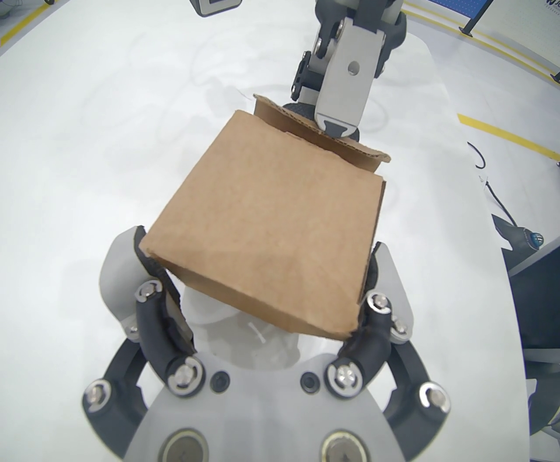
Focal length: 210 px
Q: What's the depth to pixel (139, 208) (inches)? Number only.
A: 6.2
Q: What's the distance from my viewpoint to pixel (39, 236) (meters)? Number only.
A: 0.137
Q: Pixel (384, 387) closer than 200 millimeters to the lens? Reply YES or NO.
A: YES
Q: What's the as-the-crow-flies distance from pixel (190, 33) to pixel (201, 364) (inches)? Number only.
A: 14.3
